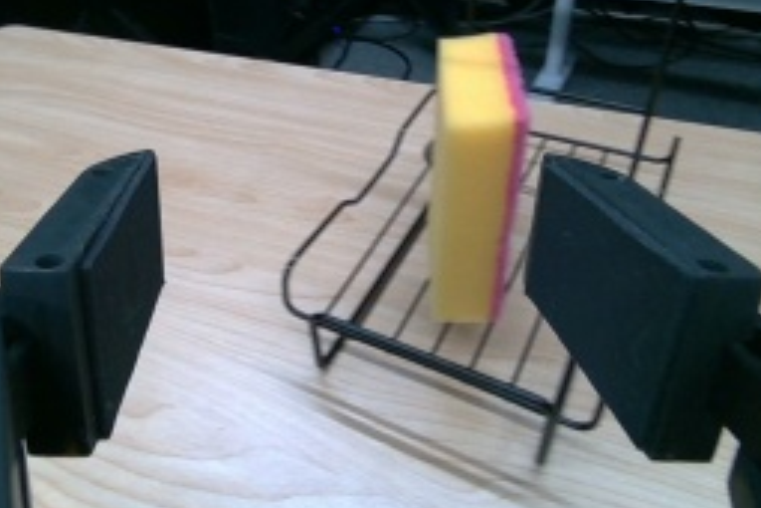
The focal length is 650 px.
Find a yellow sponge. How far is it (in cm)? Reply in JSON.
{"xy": [484, 109], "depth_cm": 23.6}
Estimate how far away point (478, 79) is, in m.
0.25
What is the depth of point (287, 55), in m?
1.87
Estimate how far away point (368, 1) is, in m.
2.10
